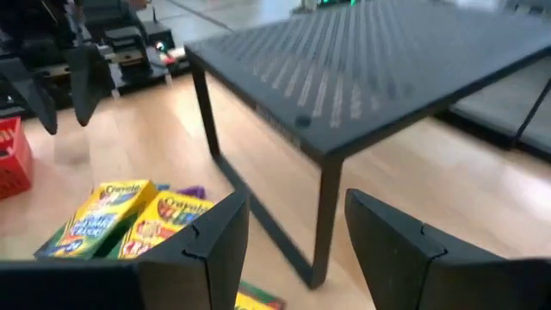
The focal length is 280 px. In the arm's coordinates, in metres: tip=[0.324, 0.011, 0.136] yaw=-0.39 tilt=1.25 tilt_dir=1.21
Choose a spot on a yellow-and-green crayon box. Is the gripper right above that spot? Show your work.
Yellow-and-green crayon box: pixel (87, 238)
Going straight down, the gripper lands: below the image
Offset right in the image ≈ -0.196 m
Offset up in the image ≈ 0.076 m
Image right, in the arm's axes = (cos(yaw), sin(yaw)) = (cos(-0.39), sin(-0.39)) = (0.925, -0.380)
Image up, in the arm's axes = (-sin(yaw), cos(yaw)) = (0.380, 0.925)
Move = offset right × image right + offset up × image up = -0.196 × (0.925, -0.380) + 0.076 × (0.380, 0.925) = (-0.152, 0.145) m
Target = tip + move = (0.324, 0.011) + (-0.152, 0.145) = (0.172, 0.156) m
Length of the move = √((-0.152)² + 0.145²) = 0.210 m
Lined up (within 0.02 m)? 0.210 ≥ 0.02, so no
